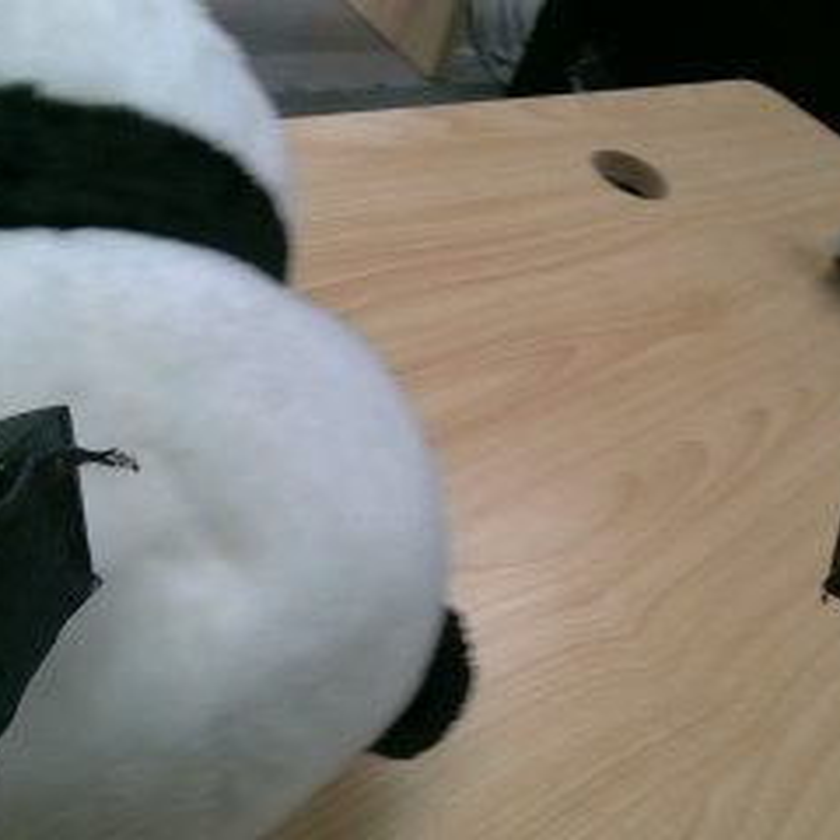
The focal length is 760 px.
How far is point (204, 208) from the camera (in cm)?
15.7
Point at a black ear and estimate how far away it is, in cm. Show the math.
Pixel: (435, 708)
Edges: (401, 756), (464, 643)
Apparent span = sqrt((464 - 401)**2 + (756 - 643)**2) = 129 px
Physical span ~ 2.7 cm
Depth = focal length * physical span / apparent span = 760 * 2.7 / 129 = 15.9 cm
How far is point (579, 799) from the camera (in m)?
0.204
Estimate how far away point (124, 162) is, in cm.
14.8
